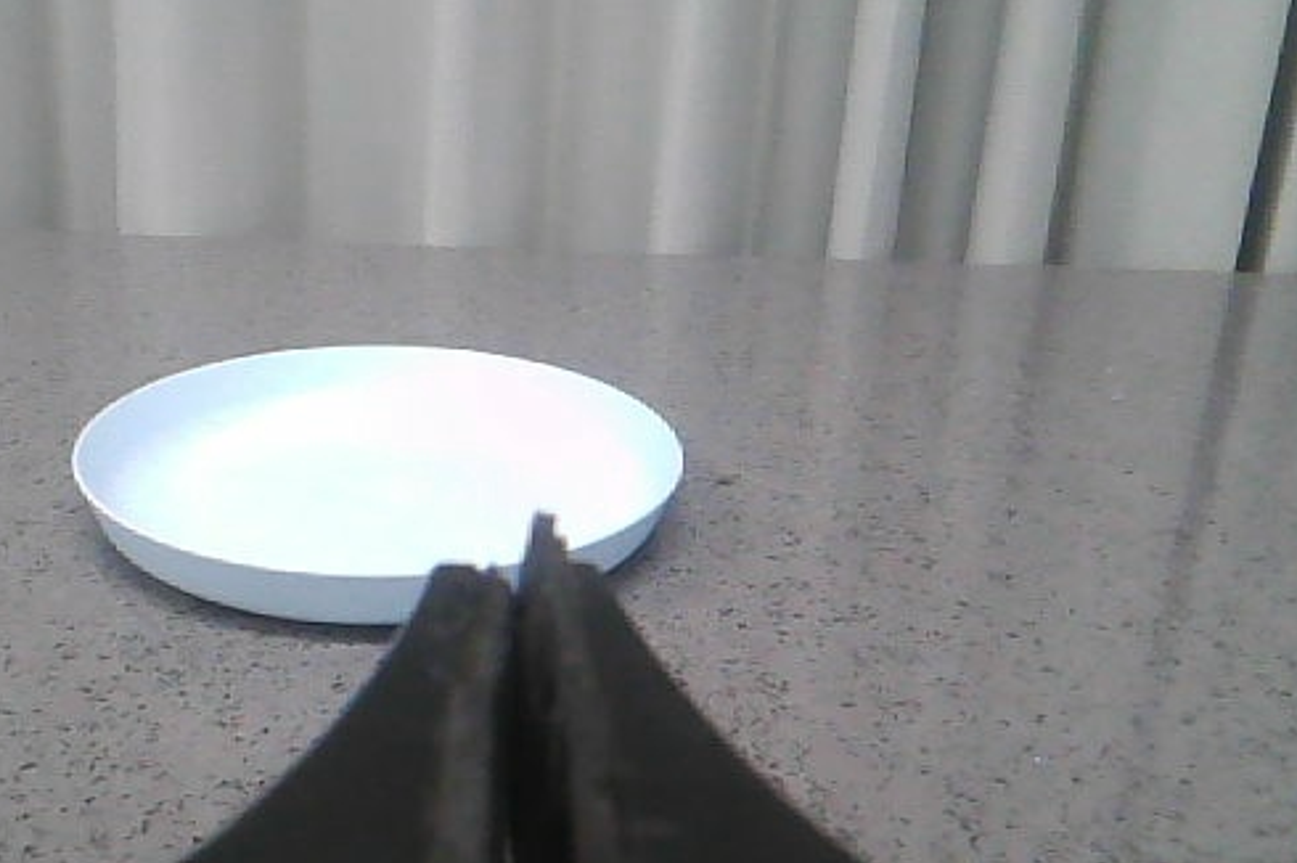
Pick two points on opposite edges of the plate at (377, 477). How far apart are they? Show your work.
True span ≈ 17.1 cm
Edges: (78, 485), (678, 485)
Span in the image = 678 − 78 = 600 px
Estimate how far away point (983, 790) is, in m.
0.278
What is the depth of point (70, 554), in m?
0.366
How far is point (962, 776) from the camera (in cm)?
28.2
